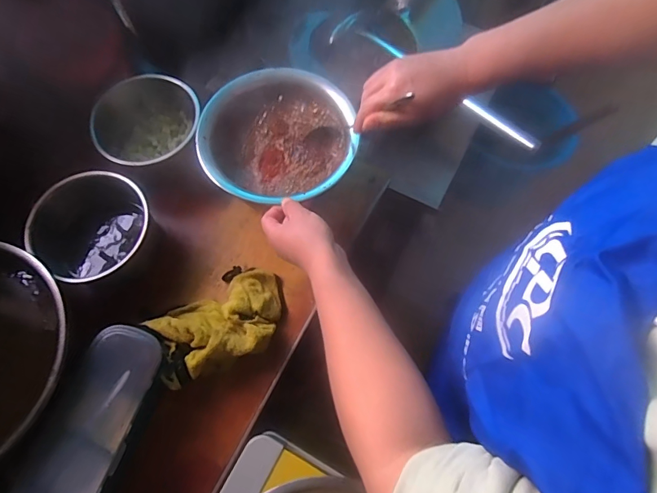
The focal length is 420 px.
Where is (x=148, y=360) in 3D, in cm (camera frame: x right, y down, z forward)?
(-21.3, 13.5, 49.7)

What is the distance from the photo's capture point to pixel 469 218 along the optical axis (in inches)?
48.73

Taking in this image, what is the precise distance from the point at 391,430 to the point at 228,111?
45.5 centimetres

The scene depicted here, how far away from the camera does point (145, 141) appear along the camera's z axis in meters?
0.663

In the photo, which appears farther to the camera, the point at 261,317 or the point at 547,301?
the point at 261,317

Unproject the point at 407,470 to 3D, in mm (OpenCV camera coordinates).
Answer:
(55, 155, 291)

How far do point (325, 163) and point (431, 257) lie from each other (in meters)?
0.701

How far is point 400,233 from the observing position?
1.193 m

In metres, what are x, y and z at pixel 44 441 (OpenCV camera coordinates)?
(-0.314, 0.216, 0.465)

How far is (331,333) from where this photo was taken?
388 millimetres

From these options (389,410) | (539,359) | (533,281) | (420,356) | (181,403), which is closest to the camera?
(539,359)

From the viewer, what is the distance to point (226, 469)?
0.526 meters

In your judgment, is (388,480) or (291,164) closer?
(388,480)

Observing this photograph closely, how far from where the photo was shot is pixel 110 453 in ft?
1.506

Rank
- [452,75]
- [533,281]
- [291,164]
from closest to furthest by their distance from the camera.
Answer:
[533,281], [452,75], [291,164]

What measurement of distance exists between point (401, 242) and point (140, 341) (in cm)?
82.2

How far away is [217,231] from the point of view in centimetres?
63.4

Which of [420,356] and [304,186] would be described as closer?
[304,186]

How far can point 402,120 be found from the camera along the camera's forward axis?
443mm

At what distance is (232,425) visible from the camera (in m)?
0.538

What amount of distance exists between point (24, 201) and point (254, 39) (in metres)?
0.574

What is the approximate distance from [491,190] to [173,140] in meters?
0.928

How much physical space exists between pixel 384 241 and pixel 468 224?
0.267 metres
